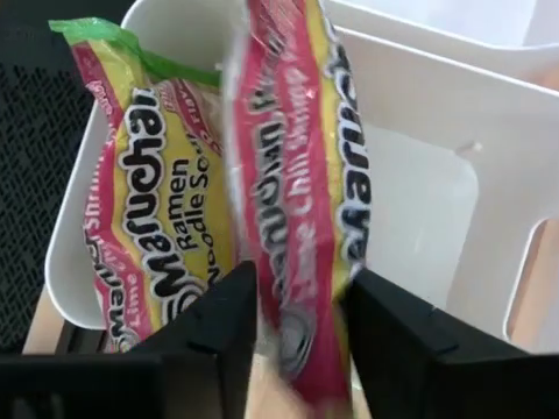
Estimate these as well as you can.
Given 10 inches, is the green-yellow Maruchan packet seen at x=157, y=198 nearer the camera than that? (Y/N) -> Y.
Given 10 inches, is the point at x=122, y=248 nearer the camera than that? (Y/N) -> Y.
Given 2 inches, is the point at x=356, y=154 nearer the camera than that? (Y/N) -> N.
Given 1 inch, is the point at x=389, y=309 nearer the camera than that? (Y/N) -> N.
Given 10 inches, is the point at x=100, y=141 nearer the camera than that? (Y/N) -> Y.
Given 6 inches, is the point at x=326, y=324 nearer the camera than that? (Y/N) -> Y.
